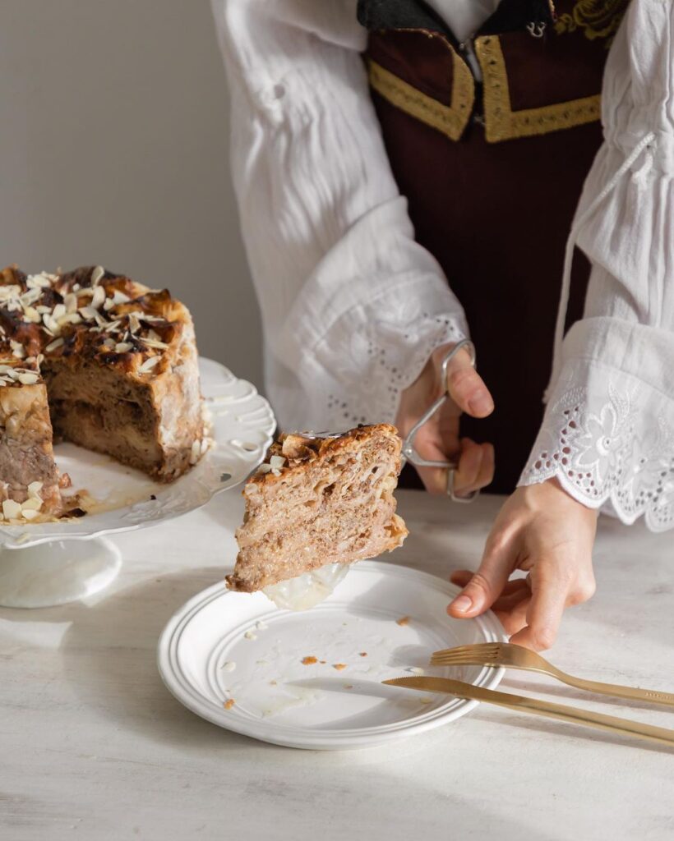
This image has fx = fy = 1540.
> What does the slice of cake seen at [320, 506] measure lengthwise? [metres] Use a full sentence.
The real-world length of the slice of cake seen at [320, 506] comes to approximately 0.133 m.
> Estimate the slice of cake seen at [320, 506]'s real width, not how big it looks in the image. [metres] Use a full sentence.
The slice of cake seen at [320, 506] measures 0.086 m across.
> In the real world, how long is the white dinner plate seen at [330, 636]? [metres] Use a full sentence.
Measured end to end, the white dinner plate seen at [330, 636] is approximately 0.213 m.
> distance camera the white dinner plate seen at [330, 636]
[metres] Use a full sentence.
The scene depth at the white dinner plate seen at [330, 636] is 0.978 m.
> At what distance from the camera does the slice of cake seen at [320, 506] appear? [metres] Use a full sentence.
The distance from the camera to the slice of cake seen at [320, 506] is 0.938 m.
> How much is the distance from the white dinner plate seen at [330, 636] to the slice of cake seen at [320, 506]? [metres] Use a full sentence.
As the crow flies, the white dinner plate seen at [330, 636] to the slice of cake seen at [320, 506] is 0.095 m.
